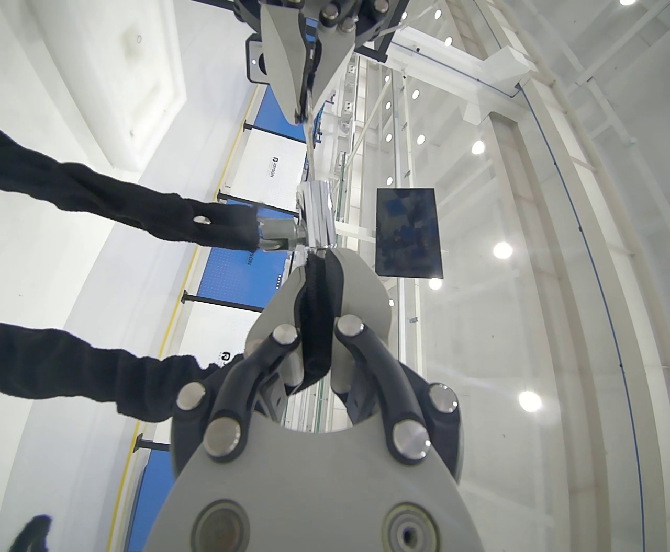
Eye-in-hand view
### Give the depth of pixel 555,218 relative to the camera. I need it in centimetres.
333.0

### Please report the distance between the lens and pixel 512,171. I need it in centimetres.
370.2

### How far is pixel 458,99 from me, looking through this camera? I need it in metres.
4.460

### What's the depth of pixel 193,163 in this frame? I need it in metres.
2.244

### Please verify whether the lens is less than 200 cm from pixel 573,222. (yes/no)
No

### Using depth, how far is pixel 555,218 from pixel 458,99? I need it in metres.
2.792

